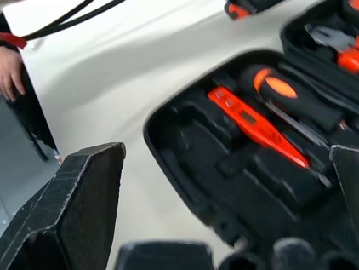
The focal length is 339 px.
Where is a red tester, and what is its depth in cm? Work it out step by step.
Location: (258, 125)
Edges: (251, 138), (268, 120)
Size in pixels = sqrt((268 - 251)^2 + (138 - 120)^2) = 25 px
Real size ≈ 1.8 cm
Distance from the camera = focal length * real size / size in pixels = 339 * 1.8 / 25 = 24.4 cm
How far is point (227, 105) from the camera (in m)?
0.261
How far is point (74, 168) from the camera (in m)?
0.071
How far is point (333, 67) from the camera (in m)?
0.256
